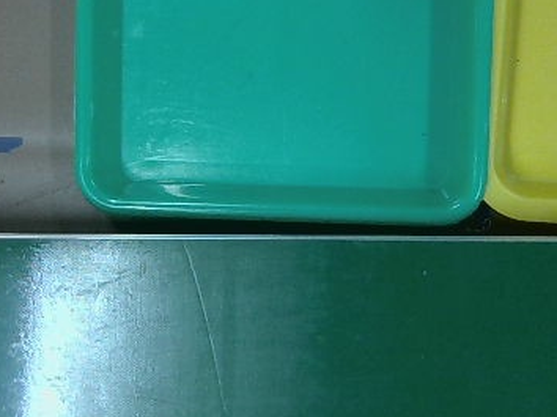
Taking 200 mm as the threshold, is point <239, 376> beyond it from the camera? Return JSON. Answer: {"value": true}
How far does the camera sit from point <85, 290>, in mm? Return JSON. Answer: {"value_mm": 420}
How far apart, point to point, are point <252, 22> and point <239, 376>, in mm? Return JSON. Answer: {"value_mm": 217}
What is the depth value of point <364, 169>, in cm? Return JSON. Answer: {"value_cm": 46.0}
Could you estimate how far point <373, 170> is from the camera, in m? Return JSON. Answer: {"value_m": 0.459}
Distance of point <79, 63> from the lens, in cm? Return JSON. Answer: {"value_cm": 46.1}
